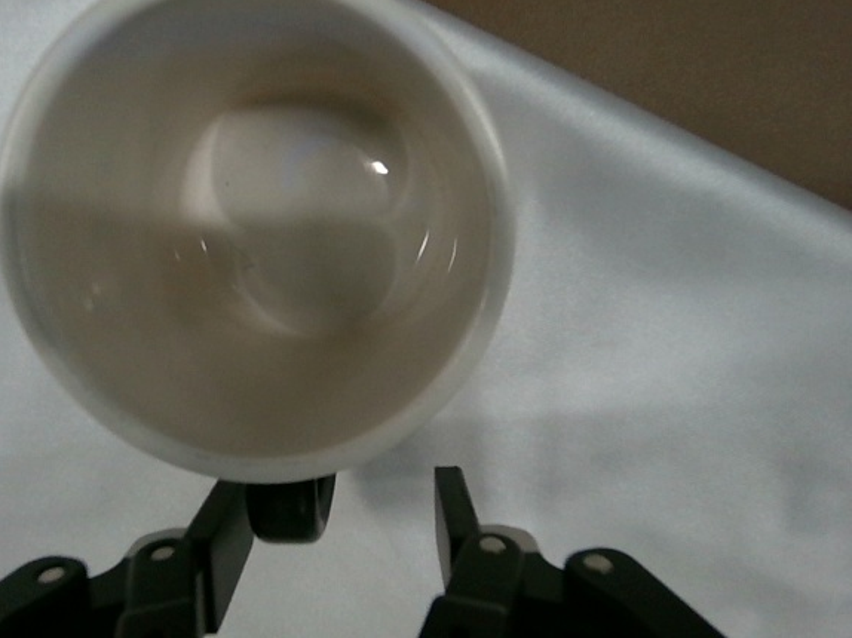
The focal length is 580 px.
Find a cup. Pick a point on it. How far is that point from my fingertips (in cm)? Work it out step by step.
Where the fingertips would meet: at (342, 493), depth ≈ 16.4 cm
Cup: at (253, 206), depth ≈ 18.4 cm
Ahead = object depth − fingertip depth = 18.4 − 16.4 = 2.0 cm
Right of the fingertips ≈ -3.0 cm
Down from the fingertips ≈ -8.4 cm
Straight-line distance = √(ahead² + right² + down²) = √(2.0² + (-3.0)² + (-8.4)²) = 9.1 cm
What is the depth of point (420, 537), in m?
0.20
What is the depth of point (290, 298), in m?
0.19
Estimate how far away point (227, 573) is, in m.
0.13
